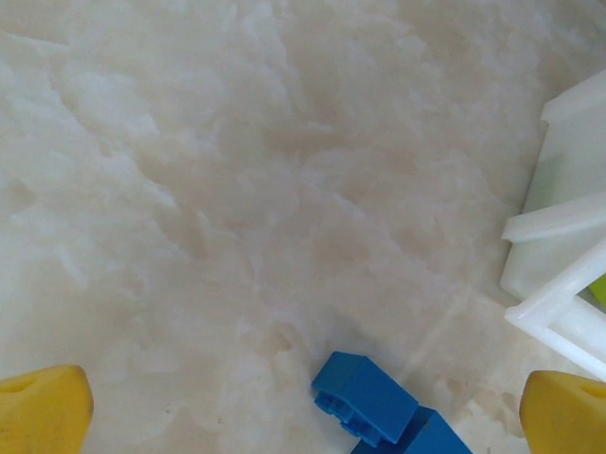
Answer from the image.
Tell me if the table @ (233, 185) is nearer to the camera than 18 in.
Yep.
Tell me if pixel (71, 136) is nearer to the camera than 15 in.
Yep.
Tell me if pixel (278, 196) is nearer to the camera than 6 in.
Nope.
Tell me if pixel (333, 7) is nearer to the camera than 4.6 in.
Nope.
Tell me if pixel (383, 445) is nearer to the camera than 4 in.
Nope.
